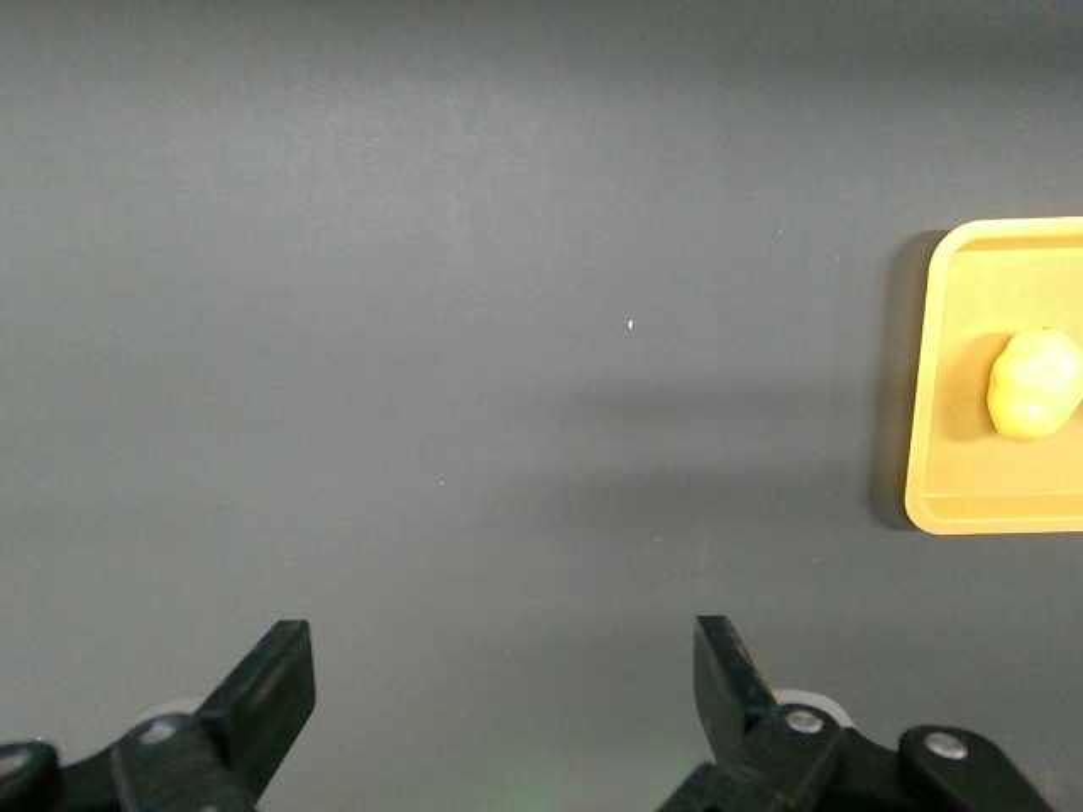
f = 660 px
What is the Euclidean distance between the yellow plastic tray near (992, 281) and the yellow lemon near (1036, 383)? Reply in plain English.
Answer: The 3D distance between the yellow plastic tray near (992, 281) and the yellow lemon near (1036, 383) comes to 9.2 cm.
